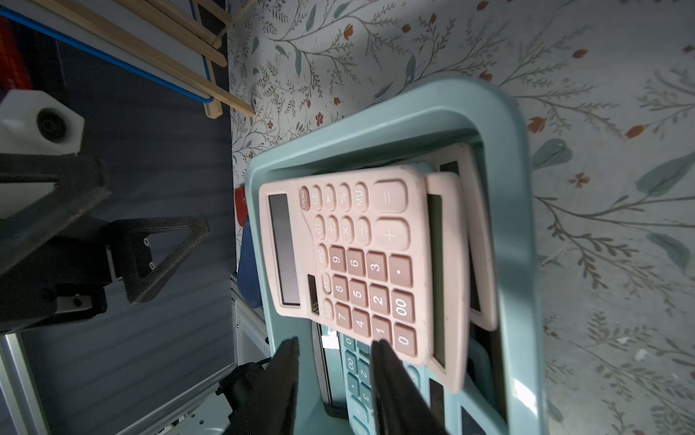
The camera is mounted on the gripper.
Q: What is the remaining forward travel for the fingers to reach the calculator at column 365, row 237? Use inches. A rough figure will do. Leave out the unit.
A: 3
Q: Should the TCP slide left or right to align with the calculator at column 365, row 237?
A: right
